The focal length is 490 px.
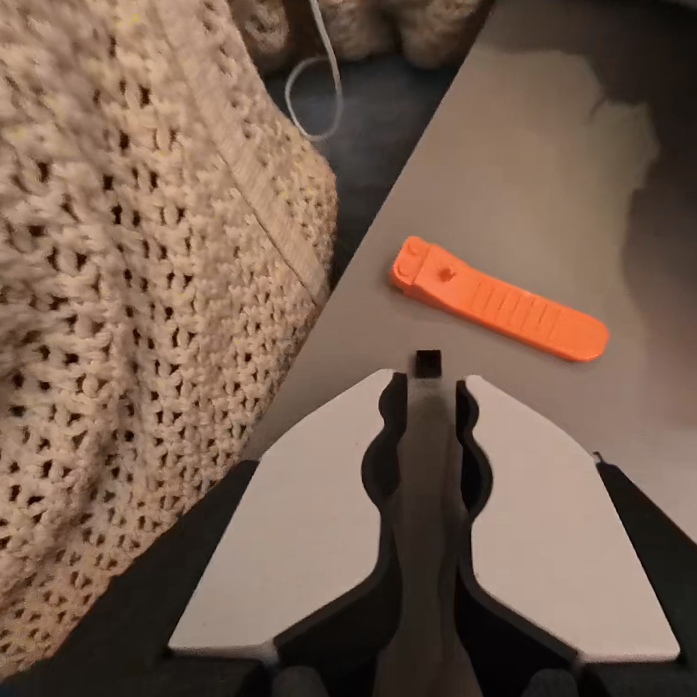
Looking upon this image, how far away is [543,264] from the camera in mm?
164

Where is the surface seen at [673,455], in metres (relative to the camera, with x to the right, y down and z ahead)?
(0.101, 0.033, 0.133)

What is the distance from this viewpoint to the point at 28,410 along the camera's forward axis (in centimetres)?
15.0

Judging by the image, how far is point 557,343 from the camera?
14.7cm

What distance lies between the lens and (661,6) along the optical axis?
0.191 metres

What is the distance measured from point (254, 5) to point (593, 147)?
18.4 centimetres

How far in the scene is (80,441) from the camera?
0.516 feet

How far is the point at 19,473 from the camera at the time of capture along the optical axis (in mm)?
154

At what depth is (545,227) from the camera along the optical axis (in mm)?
168

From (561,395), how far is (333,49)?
0.777 feet

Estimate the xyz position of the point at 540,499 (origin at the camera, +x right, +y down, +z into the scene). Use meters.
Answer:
(0.034, 0.026, 0.079)

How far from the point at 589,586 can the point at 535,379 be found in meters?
0.096

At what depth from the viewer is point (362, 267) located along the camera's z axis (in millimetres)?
177

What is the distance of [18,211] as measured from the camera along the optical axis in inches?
5.05

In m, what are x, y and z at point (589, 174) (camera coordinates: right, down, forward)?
(0.088, -0.061, 0.172)
